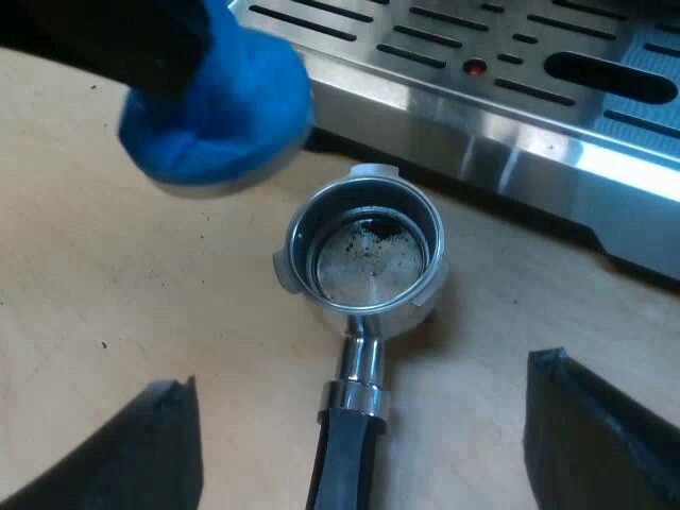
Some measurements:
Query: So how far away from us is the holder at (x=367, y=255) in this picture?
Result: 25.7 centimetres.
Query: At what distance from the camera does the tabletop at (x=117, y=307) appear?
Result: 31.4 centimetres.
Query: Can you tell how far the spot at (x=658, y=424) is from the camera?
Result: 8.4 centimetres.
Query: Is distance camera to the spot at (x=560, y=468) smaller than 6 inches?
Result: Yes.
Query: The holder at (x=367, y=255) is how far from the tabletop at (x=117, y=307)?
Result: 13.3 centimetres.
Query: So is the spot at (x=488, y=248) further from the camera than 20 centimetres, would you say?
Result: Yes.
